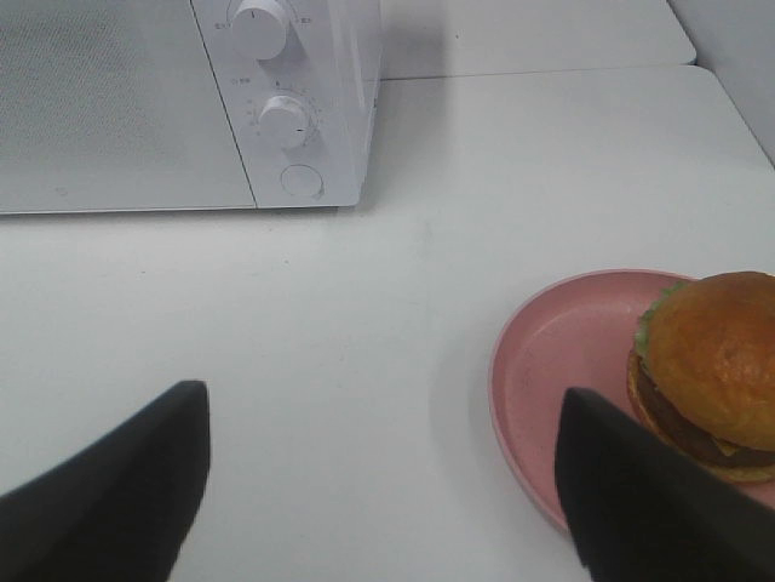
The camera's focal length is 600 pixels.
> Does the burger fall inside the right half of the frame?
yes
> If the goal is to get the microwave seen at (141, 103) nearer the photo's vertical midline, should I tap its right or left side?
left
